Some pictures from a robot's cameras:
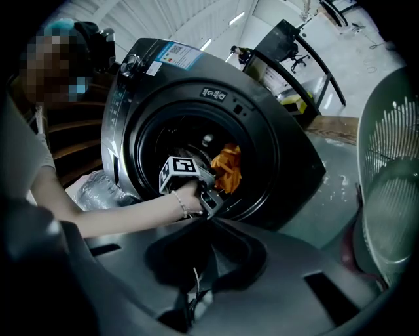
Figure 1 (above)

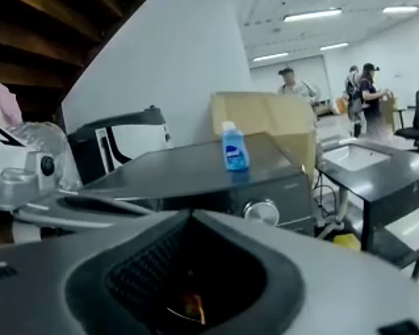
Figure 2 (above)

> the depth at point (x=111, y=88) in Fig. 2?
I'd say 1377mm.
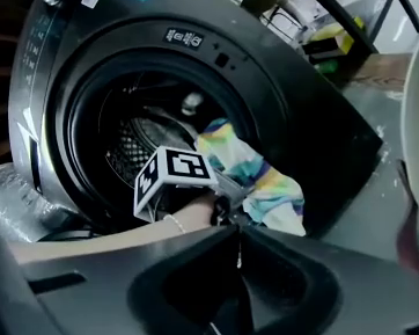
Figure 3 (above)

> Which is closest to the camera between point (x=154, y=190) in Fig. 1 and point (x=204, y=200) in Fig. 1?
Point (x=204, y=200) in Fig. 1, by the look of it.
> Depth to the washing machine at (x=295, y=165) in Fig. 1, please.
Estimated at 246mm.
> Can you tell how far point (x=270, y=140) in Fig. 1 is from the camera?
225mm.
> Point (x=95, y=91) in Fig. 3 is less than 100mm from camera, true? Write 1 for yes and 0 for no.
0
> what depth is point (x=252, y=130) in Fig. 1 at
Its depth is about 222mm.
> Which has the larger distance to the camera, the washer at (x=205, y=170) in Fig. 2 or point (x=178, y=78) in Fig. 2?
Point (x=178, y=78) in Fig. 2, by depth.
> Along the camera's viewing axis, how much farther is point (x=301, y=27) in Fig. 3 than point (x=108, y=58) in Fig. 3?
Around 492mm deeper.
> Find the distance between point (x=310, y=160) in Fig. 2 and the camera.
About 939mm.
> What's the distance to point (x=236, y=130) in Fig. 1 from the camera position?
Around 228mm.
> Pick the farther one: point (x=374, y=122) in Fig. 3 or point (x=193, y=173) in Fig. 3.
Point (x=374, y=122) in Fig. 3, I'd say.
